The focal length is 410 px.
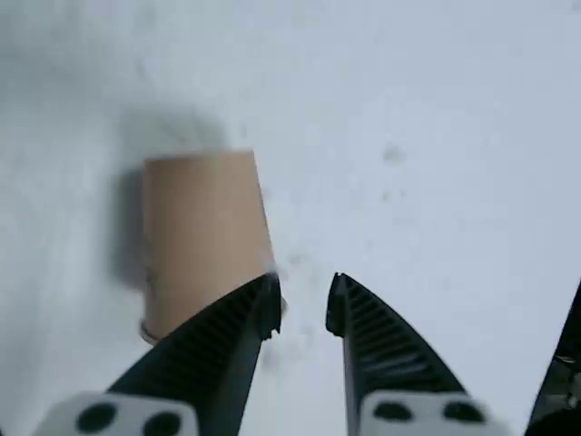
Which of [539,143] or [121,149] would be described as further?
[539,143]

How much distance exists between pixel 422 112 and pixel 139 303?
220 mm

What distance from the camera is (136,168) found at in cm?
22.3

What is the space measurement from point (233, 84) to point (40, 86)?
95 mm

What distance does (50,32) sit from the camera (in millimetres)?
195

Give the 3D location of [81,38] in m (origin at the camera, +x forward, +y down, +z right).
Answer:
(0.200, -0.083, -0.099)

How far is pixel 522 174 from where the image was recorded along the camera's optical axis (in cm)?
33.1

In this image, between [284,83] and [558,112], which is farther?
[558,112]

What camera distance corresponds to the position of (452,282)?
33.5cm

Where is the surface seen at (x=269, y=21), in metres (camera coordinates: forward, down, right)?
(0.231, -0.106, -0.009)

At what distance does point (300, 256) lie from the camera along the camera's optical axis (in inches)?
10.70

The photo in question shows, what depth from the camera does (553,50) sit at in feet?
1.024

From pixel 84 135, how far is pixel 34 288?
85mm

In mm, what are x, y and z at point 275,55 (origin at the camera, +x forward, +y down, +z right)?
(236, -89, -6)

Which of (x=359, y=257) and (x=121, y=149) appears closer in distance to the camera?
(x=121, y=149)

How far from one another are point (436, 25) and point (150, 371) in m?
0.272

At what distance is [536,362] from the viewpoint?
40.6cm

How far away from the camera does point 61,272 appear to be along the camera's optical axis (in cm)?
22.1

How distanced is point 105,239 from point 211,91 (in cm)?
9.9

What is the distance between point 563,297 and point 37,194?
17.47 inches

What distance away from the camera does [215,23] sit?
0.723 feet
